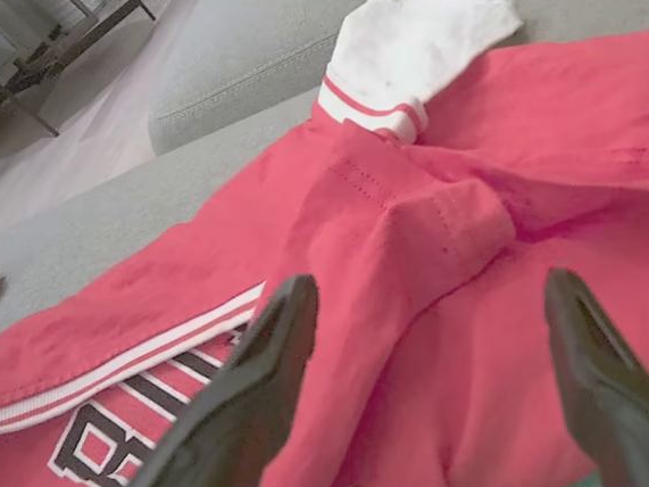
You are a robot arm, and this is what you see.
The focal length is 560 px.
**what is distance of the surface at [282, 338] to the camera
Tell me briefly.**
Roughly 0.094 meters from the viewpoint.

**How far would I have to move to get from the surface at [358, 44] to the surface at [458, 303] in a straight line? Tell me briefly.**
Approximately 0.182 meters.

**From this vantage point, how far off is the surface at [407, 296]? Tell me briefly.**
0.153 meters.

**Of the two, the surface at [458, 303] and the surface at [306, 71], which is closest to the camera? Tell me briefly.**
The surface at [458, 303] sits closer.

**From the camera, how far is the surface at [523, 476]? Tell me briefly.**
The surface at [523, 476] sits about 0.127 meters away.

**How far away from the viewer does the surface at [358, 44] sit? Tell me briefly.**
That's 0.292 meters.

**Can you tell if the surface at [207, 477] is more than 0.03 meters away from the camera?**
Yes.

